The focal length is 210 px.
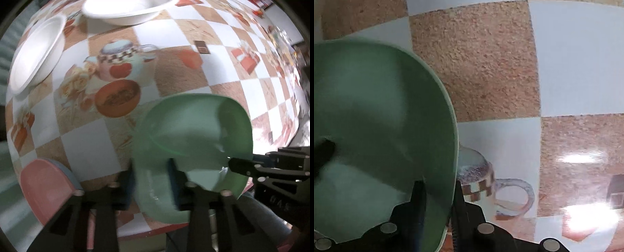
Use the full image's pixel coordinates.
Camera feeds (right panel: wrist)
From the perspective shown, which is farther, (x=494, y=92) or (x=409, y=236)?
(x=494, y=92)

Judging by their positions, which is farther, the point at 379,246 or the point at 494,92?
the point at 494,92

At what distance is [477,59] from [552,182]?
9.3 cm

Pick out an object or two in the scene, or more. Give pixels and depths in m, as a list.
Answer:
- checkered tablecloth (590, 51): 0.112 m
- green plate (366, 104): 0.121 m

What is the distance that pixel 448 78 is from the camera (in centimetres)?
12.8

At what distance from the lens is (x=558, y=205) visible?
0.136m

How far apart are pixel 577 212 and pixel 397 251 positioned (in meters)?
0.131

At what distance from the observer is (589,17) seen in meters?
0.107

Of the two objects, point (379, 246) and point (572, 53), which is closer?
point (379, 246)

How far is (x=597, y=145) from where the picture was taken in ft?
0.407

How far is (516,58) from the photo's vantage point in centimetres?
12.0

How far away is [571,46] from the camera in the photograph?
0.373ft

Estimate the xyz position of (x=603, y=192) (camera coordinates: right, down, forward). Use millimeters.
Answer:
(103, 48, 130)

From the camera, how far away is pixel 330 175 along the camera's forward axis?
0.443 ft

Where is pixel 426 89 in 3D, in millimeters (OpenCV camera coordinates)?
(-21, -18, 104)

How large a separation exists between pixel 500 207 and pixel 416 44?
124 mm

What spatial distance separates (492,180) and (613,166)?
9.1 cm

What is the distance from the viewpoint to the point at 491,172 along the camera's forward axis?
0.138m
